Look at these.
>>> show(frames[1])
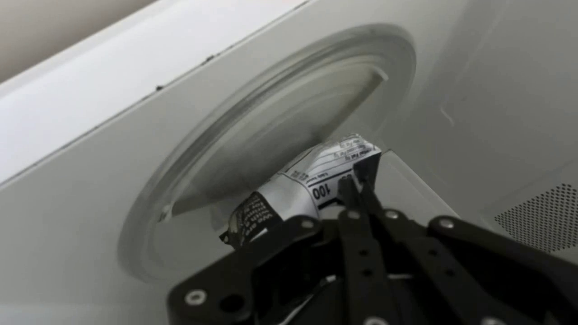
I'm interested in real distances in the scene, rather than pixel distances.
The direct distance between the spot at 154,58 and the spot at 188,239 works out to 17.0 cm.
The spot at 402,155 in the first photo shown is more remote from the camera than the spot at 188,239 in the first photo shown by 19.0 cm.
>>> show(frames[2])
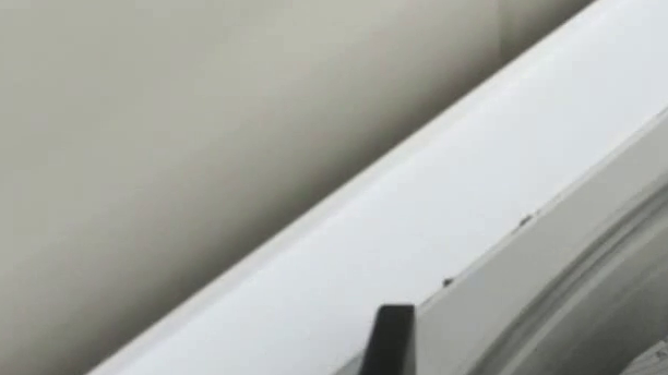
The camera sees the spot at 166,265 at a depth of 19.7 cm.
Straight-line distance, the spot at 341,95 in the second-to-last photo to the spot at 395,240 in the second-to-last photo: 14.2 cm.
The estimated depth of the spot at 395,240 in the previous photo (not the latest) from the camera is 10.8 cm.
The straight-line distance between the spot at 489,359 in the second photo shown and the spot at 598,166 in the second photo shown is 5.9 cm.
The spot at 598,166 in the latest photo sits 17.1 cm from the camera.
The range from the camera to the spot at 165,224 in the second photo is 19.0 cm.
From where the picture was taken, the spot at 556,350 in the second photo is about 22.1 cm away.
